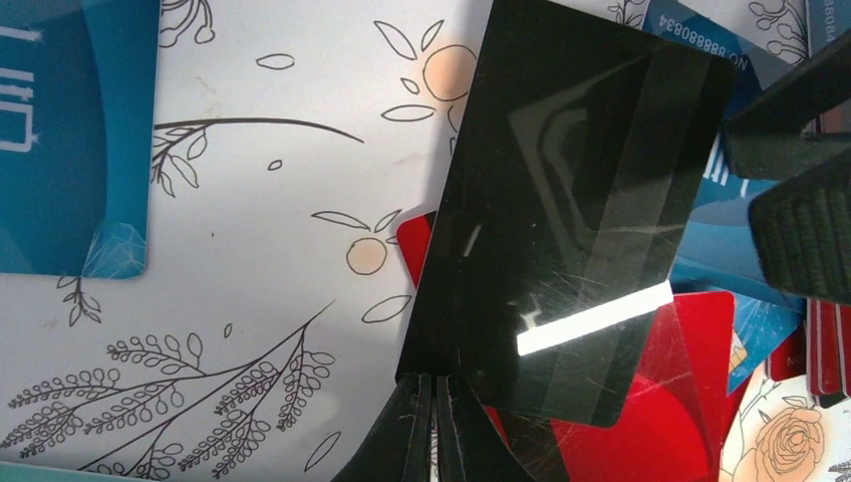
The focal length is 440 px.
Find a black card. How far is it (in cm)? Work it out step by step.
Pixel: (598, 100)
Edges: (509, 408), (618, 25)
Size in the image = √((618 − 509)² + (408 − 25)²) = 398 px
Real size ≈ 8.5 cm
Depth = focal length × real size / size in the image = 440 × 8.5 / 398 = 9.4 cm
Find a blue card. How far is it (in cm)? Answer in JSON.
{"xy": [78, 44], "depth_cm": 7.5}
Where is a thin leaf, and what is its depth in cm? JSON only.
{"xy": [399, 44], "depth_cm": 8.9}
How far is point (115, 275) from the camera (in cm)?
8.0
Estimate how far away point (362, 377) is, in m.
0.094
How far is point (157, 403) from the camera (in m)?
0.085
